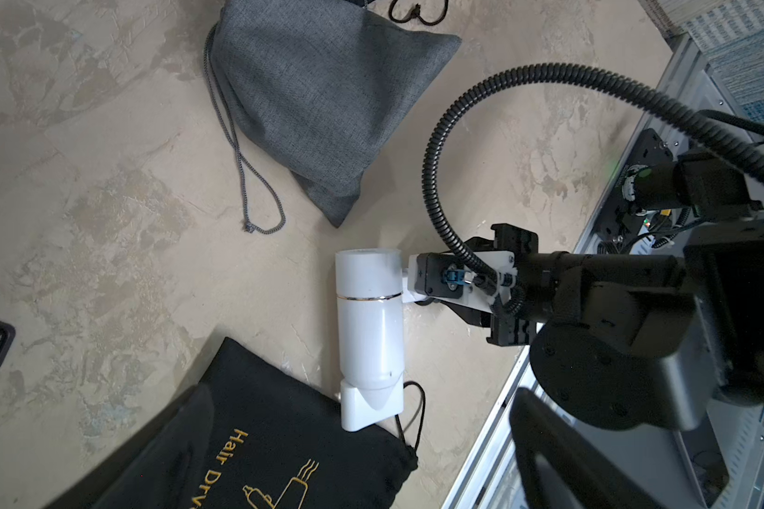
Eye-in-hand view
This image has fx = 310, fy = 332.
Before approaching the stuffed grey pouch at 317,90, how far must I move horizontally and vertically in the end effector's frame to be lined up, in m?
Left: 0.039 m, then up: 0.064 m
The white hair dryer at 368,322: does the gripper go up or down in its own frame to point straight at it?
Down
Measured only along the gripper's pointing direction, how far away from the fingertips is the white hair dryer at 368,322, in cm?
About 15.8 cm
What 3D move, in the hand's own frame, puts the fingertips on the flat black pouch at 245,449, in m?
Left: 0.111 m, then down: 0.222 m, then forward: 0.113 m
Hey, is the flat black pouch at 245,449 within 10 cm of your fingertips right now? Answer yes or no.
No
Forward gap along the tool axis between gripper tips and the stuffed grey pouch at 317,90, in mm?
About 226 mm
